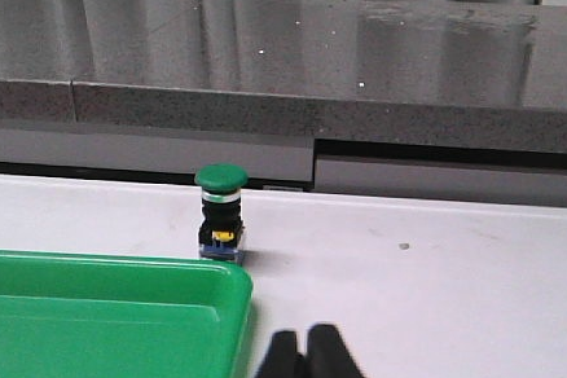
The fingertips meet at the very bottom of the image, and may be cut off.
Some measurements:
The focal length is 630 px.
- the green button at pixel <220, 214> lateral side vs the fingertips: Left
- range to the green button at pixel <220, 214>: 46.3cm
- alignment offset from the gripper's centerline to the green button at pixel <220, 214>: 6.1cm to the left, 9.9cm down
